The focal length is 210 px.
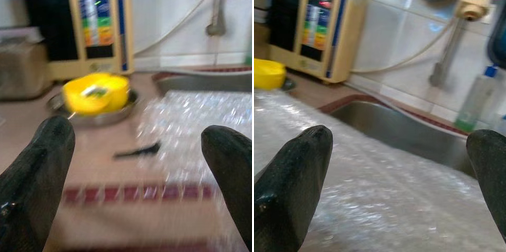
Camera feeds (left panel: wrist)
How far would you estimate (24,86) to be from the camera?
44.9 centimetres

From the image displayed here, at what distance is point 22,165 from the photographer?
2.60 inches

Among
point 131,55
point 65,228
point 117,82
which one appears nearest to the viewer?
point 65,228

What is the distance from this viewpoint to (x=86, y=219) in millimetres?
201

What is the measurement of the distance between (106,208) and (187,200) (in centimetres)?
8.1

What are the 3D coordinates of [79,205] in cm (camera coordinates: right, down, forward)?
(-4.7, 8.0, 21.4)

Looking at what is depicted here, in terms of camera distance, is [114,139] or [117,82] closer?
[114,139]

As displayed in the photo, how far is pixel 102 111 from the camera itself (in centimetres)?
32.0

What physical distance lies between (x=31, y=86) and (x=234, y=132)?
448 millimetres

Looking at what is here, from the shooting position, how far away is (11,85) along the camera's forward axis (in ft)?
1.466

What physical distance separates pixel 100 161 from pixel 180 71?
46.6cm

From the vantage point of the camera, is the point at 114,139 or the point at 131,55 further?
the point at 131,55

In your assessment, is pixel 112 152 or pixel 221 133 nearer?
pixel 221 133

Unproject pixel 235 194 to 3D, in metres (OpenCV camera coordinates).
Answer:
(0.041, 0.026, 0.079)

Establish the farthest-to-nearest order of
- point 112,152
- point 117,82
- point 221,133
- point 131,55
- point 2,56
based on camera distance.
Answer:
point 131,55 > point 2,56 > point 117,82 > point 112,152 > point 221,133

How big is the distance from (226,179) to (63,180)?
2.64 inches

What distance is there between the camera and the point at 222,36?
667mm

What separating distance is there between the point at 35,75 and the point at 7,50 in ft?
0.223

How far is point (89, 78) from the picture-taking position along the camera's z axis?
0.402 m

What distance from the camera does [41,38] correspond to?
46.4 centimetres

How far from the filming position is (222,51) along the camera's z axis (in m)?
0.689

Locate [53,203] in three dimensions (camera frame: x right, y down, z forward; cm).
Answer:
(-2.6, 2.8, 7.6)

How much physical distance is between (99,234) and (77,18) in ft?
1.523
